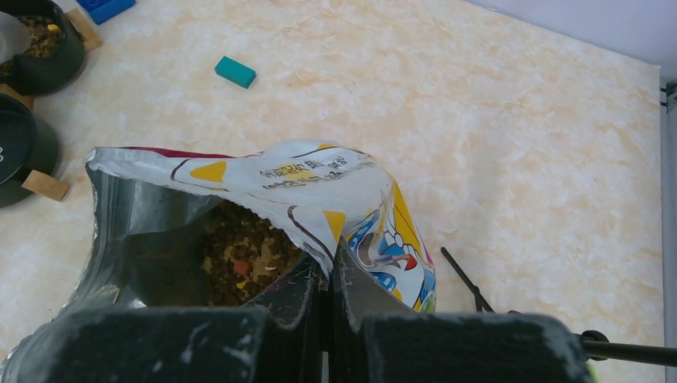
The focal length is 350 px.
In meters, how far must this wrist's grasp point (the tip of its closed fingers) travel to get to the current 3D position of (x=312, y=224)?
0.032

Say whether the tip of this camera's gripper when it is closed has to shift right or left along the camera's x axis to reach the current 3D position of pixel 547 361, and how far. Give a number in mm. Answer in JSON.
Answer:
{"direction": "right", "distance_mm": 22}

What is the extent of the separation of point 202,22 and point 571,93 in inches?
22.62

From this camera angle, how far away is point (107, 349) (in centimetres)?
3.0

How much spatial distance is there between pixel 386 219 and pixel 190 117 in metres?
0.368

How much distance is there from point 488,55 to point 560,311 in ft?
1.267

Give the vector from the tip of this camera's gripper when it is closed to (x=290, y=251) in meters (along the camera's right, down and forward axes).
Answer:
(-0.039, 0.032, 0.163)

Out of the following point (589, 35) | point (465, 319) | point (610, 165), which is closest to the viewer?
point (465, 319)

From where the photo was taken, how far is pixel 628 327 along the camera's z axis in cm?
42.6

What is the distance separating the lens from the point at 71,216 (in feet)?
1.304

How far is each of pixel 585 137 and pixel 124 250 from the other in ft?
1.959

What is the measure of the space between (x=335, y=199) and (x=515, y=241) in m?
0.388

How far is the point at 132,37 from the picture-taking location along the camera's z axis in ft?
1.586

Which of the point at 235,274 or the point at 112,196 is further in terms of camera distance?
the point at 235,274

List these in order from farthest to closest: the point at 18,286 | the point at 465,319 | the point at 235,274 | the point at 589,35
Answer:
the point at 589,35, the point at 18,286, the point at 235,274, the point at 465,319

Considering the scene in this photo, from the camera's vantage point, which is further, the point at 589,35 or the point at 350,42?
the point at 589,35

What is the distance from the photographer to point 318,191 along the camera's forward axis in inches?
5.46

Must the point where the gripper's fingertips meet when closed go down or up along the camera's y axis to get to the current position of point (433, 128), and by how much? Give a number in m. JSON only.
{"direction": "up", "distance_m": 0.112}

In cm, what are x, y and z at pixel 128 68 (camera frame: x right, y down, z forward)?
(-28.7, -17.2, 46.7)

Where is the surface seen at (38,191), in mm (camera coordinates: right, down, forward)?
(-324, -2, 368)

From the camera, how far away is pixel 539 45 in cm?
56.1

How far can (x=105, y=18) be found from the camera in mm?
482

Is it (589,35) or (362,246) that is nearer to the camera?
(362,246)

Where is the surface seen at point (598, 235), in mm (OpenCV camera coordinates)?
(352, 57, 462)

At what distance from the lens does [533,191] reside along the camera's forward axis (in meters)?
0.473

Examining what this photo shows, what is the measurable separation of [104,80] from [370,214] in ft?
1.549

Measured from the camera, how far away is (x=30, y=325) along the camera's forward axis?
1.176ft
